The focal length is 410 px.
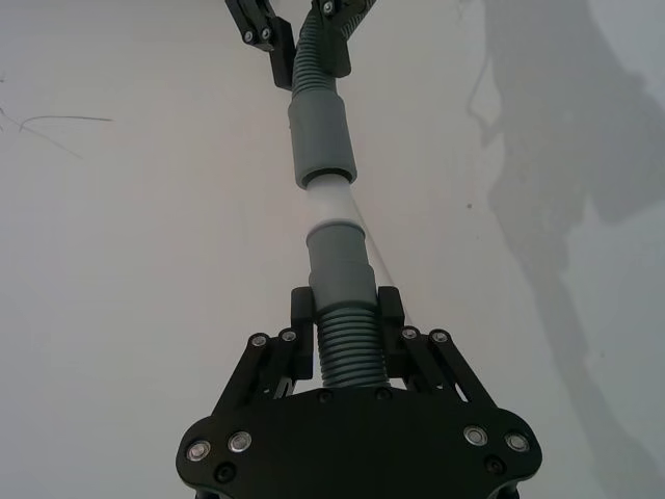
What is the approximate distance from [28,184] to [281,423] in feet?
1.526

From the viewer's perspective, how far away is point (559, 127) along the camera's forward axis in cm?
26.1

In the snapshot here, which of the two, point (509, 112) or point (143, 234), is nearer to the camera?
point (509, 112)

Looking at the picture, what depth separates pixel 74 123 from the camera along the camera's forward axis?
43.1 centimetres

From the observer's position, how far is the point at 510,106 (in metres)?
0.293

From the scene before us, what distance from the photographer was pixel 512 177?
290 mm

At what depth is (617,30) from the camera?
0.761 feet

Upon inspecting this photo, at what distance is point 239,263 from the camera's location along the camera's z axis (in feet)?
1.331

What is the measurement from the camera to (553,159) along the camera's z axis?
26.4cm

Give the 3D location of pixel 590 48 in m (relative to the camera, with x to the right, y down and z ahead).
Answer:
(0.157, -0.123, 0.245)

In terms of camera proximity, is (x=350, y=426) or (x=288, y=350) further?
(x=288, y=350)

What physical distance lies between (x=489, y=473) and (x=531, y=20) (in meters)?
0.301

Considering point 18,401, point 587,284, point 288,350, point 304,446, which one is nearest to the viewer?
point 304,446

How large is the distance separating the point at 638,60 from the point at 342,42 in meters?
0.166

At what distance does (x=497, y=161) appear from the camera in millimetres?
302

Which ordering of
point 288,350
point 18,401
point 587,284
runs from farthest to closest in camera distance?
1. point 18,401
2. point 587,284
3. point 288,350

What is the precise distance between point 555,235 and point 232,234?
28.4cm

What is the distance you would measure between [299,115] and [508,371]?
0.736 feet

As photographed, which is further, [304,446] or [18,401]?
[18,401]

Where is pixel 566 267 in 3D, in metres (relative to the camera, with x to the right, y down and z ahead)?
(0.147, 0.010, 0.253)

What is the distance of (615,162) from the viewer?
231 millimetres

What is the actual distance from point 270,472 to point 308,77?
169mm

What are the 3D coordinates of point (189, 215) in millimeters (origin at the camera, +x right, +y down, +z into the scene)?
(-144, -36, 414)
